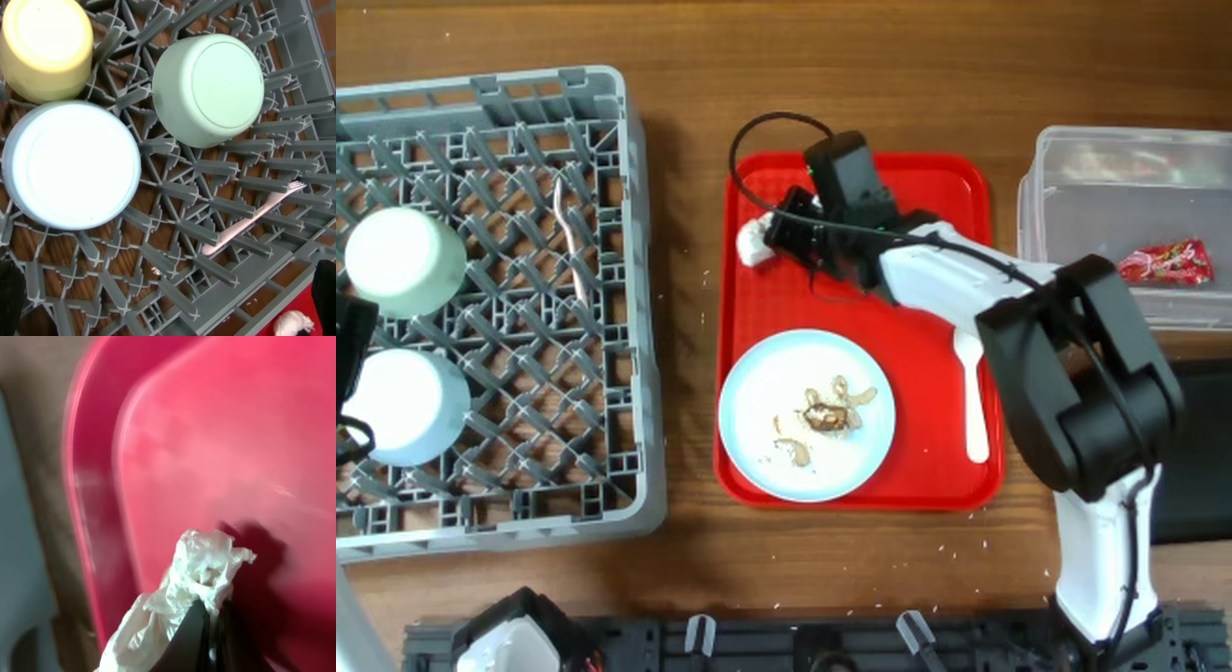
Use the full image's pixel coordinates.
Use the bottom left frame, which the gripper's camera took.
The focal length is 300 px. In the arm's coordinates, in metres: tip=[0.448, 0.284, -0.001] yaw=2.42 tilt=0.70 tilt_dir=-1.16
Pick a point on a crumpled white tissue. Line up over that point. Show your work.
Crumpled white tissue: at (195, 582)
Where the gripper would land: (225, 605)
Offset right in the image ≈ 0.002 m
Offset up in the image ≈ 0.015 m
Image right, in the arm's axes = (cos(yaw), sin(yaw)) = (cos(2.42), sin(2.42)) = (-0.751, 0.661)
Image up, in the arm's axes = (-sin(yaw), cos(yaw)) = (-0.661, -0.751)
Move = offset right × image right + offset up × image up = 0.002 × (-0.751, 0.661) + 0.015 × (-0.661, -0.751) = (-0.011, -0.010) m
New position = tip + move = (0.448, 0.284) + (-0.011, -0.010) = (0.437, 0.274) m
Length of the move = √((-0.011)² + (-0.010)²) = 0.015 m
Lined up before the move (within 0.02 m)? 0.015 < 0.02, so yes
